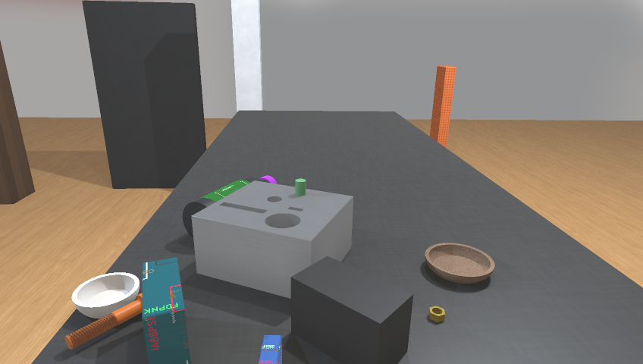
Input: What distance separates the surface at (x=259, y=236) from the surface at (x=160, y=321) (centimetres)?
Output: Approx. 12.5 centimetres
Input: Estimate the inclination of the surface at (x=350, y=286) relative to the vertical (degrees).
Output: Approx. 90°
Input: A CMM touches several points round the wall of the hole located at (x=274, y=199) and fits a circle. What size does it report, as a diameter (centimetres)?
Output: Approx. 1.7 centimetres
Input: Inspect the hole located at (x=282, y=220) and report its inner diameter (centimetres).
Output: Approx. 3.5 centimetres
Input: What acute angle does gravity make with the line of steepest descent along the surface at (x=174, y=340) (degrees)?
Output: Approx. 0°
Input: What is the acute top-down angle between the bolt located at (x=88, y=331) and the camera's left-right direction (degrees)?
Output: Approx. 53°
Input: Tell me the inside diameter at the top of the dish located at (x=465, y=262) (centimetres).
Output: Approx. 6.3 centimetres
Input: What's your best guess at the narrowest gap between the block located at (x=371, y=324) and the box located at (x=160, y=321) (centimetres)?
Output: Approx. 8.2 centimetres
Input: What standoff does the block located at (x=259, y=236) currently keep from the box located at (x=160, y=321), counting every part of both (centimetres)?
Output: Approx. 6.1 centimetres
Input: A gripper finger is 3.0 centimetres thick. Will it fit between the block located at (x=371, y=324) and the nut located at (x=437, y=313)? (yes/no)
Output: Yes
